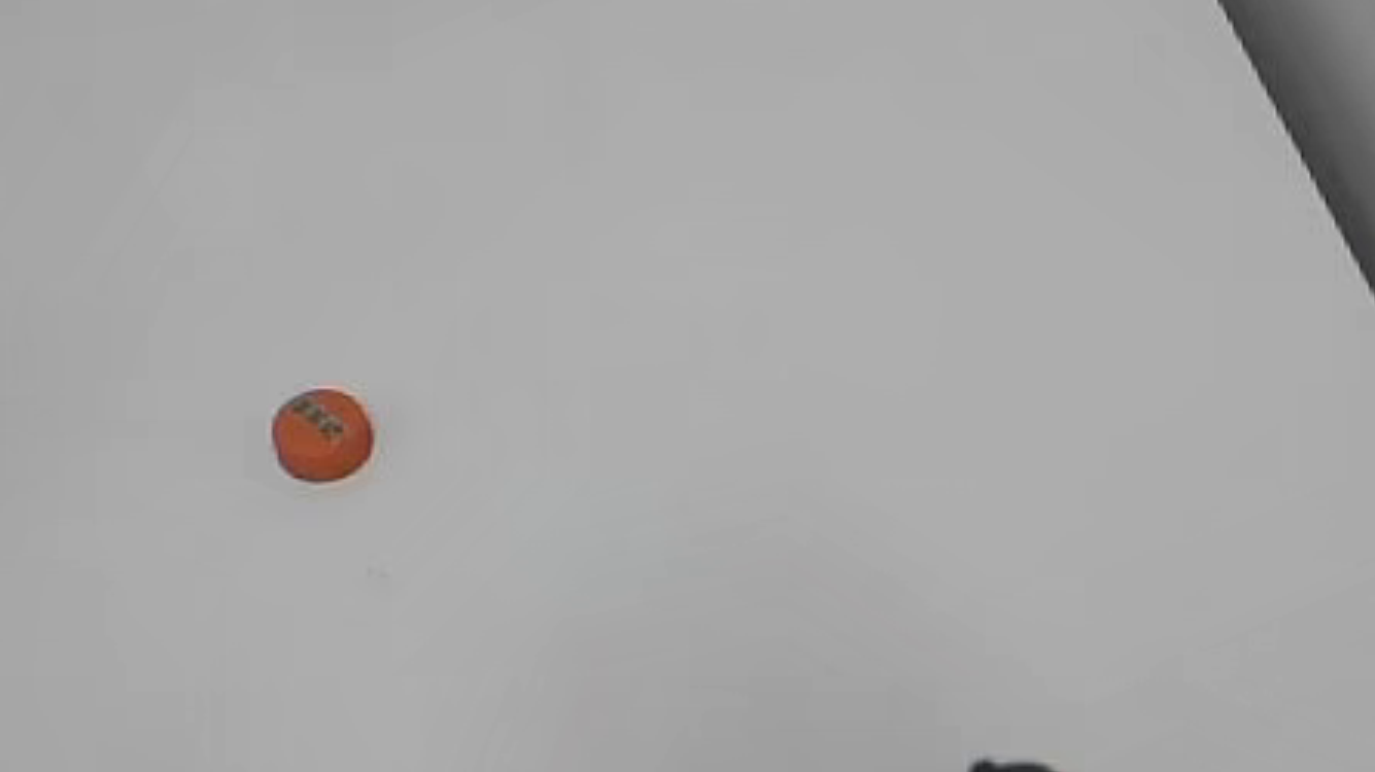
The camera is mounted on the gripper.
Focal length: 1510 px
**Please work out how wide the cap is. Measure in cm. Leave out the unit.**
3.0

